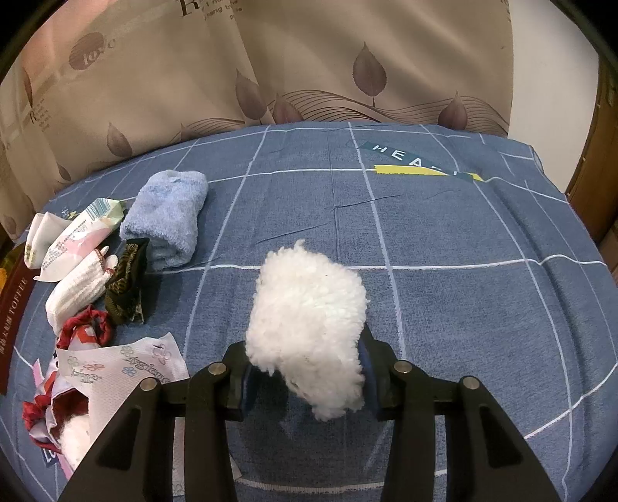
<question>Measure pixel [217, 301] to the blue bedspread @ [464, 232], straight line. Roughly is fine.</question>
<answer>Somewhere around 19 cm.</answer>
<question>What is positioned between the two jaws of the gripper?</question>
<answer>A fluffy white object</answer>
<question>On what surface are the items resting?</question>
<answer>A blue fabric with white grid lines</answer>
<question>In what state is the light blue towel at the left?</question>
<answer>The light blue towel is folded or rolled into a compact bundle.</answer>
